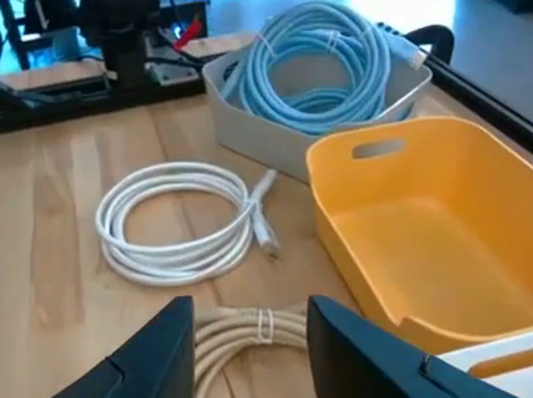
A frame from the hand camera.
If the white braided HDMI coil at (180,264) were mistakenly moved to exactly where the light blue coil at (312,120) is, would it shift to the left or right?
right

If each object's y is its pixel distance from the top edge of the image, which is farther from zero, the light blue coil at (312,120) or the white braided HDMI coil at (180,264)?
the white braided HDMI coil

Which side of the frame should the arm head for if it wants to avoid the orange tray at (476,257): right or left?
left

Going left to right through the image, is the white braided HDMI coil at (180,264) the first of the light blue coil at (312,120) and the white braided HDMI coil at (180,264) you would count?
yes

